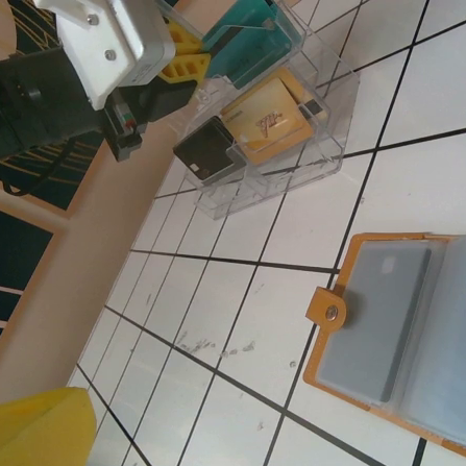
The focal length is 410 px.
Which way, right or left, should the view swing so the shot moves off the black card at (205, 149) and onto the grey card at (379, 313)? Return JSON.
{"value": "right"}
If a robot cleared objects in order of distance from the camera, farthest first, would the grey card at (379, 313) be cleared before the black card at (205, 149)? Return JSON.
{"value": "no"}
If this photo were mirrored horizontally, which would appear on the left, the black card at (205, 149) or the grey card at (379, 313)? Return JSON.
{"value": "the grey card"}
